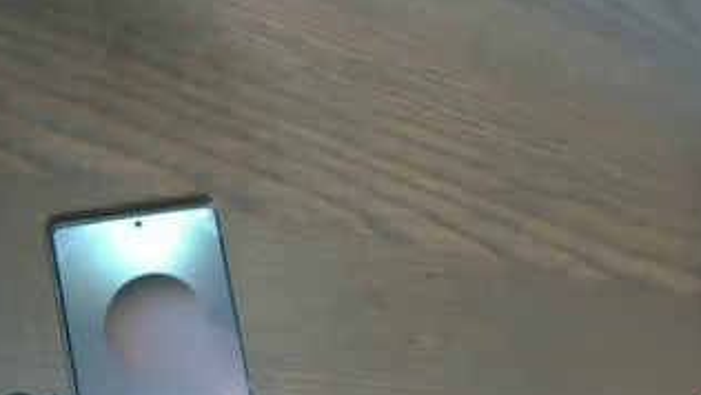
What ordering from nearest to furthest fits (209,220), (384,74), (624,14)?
(209,220)
(384,74)
(624,14)

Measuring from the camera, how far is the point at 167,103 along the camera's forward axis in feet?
1.185

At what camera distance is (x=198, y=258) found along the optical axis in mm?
349

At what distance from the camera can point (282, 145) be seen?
39.0cm

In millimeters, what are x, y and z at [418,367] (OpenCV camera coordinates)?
(39, 95, 407)

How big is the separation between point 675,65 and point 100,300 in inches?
19.75

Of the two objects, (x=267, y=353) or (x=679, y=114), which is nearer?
(x=267, y=353)

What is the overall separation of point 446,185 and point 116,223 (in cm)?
20.1

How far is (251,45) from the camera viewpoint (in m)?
0.392

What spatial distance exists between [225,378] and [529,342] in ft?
0.664

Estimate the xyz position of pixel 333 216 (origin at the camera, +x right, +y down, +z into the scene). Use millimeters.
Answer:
(-9, 10, 398)

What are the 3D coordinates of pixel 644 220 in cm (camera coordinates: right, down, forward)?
(22.3, 1.8, 53.7)

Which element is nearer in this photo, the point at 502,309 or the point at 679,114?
the point at 502,309

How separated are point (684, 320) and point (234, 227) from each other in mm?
365

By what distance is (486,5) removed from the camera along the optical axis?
0.494 metres

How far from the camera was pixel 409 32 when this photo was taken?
452 millimetres

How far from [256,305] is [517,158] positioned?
0.212 meters

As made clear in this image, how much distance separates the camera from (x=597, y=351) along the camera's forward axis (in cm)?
48.3

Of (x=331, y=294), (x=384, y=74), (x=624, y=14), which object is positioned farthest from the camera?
(x=624, y=14)

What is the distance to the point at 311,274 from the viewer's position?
15.09 inches

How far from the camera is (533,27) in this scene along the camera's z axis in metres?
0.516

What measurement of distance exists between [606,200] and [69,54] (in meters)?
0.371

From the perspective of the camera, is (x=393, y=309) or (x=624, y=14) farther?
(x=624, y=14)
